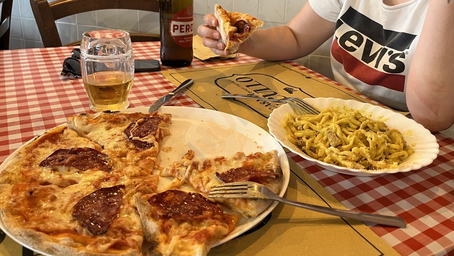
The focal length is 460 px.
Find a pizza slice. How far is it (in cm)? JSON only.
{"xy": [230, 174], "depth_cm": 50.1}
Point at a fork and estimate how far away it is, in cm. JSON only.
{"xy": [270, 195], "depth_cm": 45.7}
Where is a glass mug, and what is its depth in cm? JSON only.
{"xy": [106, 68], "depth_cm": 66.1}
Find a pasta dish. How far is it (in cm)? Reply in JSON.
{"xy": [347, 140], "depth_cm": 56.3}
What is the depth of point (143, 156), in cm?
54.6
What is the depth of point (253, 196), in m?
0.45
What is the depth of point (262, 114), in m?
0.69
